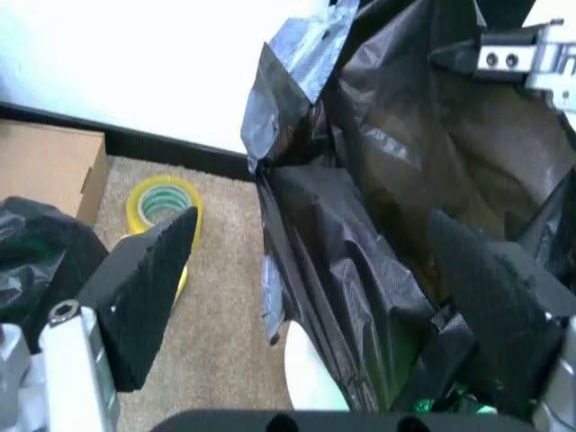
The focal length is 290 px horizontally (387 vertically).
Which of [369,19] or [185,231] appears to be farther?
[369,19]

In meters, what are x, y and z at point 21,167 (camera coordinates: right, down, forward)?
(-0.412, -0.058, 0.445)

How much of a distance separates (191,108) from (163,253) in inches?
20.29

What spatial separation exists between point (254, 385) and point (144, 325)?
0.37 m

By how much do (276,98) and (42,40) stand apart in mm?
482

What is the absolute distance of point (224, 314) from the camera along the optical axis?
46.7cm

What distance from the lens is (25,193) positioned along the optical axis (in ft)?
1.39

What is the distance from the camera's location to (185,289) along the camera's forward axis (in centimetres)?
47.3

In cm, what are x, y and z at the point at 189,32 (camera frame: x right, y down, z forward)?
(-16.5, -23.5, 49.0)

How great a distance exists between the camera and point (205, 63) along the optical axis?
518mm

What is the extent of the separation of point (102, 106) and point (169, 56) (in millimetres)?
160

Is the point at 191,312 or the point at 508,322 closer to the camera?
the point at 508,322

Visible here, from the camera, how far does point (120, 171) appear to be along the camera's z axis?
57.6 cm

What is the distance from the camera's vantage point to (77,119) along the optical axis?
0.56 m

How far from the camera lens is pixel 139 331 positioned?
0.266 ft

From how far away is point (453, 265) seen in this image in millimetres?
105

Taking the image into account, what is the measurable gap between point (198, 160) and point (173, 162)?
0.05m

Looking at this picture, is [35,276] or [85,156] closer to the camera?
[35,276]

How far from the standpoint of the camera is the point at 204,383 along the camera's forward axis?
0.40 meters

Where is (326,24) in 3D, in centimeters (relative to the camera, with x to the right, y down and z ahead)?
(3.2, -11.8, 23.7)

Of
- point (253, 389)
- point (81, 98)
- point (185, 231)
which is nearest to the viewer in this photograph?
point (185, 231)

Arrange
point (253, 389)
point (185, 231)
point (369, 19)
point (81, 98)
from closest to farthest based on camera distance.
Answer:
point (185, 231), point (369, 19), point (253, 389), point (81, 98)

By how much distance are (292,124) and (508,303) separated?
0.20m
